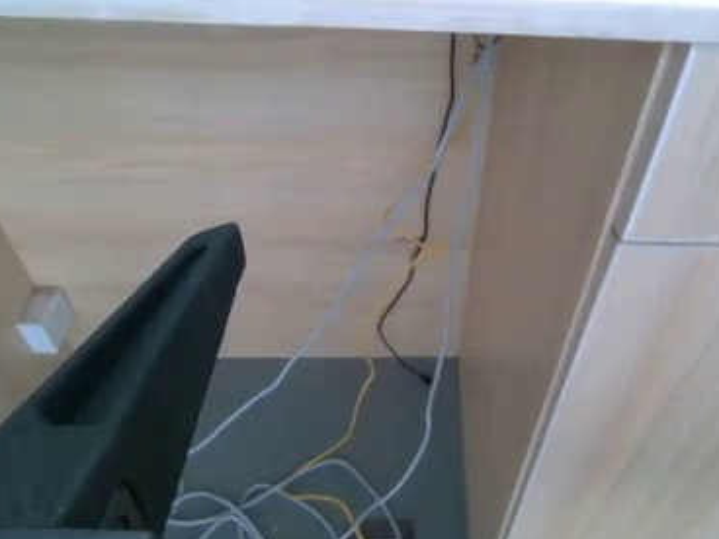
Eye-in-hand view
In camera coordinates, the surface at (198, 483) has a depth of one hundred thirteen centimetres.
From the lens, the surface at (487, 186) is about eighty-six centimetres away.
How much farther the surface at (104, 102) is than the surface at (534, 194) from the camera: twenty-nine centimetres.
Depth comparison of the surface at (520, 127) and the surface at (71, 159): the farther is the surface at (71, 159).
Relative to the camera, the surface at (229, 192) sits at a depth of ninety-eight centimetres.
